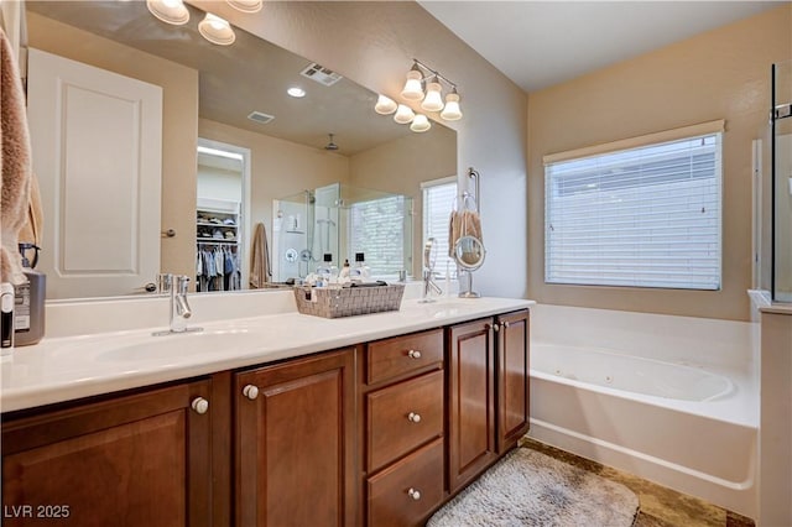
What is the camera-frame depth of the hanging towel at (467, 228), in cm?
238.9
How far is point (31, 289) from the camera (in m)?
0.887
